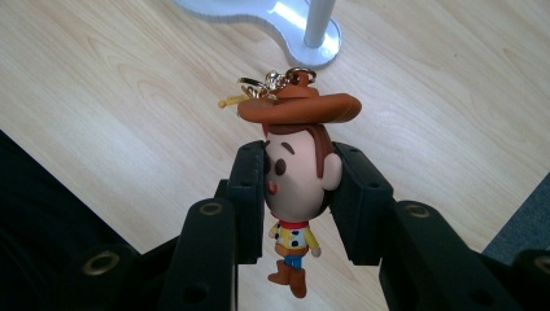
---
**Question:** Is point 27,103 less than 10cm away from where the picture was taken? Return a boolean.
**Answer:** False

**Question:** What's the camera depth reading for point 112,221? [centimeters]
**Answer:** About 30.4cm from the camera.

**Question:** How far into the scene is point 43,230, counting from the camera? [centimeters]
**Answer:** Roughly 31.9cm.

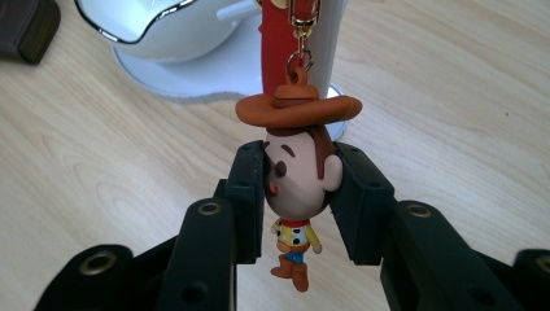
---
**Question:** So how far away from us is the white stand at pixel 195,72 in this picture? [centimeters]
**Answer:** 24.4cm, roughly.

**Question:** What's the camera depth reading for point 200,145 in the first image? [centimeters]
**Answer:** Looks like 30.6cm.

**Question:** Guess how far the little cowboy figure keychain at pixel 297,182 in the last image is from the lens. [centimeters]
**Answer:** The depth is 9.1cm.

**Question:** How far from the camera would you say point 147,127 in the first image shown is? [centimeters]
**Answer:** Close to 30.7cm.

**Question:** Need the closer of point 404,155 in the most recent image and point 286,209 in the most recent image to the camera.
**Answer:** Point 286,209 in the most recent image.

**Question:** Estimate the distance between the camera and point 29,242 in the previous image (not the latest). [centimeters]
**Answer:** It's 31.8cm away.

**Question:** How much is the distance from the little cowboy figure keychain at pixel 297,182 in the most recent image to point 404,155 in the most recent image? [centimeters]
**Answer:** 16.7cm or so.

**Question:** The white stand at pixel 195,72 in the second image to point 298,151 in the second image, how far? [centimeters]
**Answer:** That's roughly 18.3cm.

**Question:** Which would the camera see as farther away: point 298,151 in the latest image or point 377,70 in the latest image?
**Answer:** It's point 377,70 in the latest image.

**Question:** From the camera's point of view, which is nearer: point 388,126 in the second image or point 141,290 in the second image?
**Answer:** Pretty sure it's point 141,290 in the second image.

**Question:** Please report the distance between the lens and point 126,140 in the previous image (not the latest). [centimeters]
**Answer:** The camera is 30.7cm from point 126,140 in the previous image (not the latest).

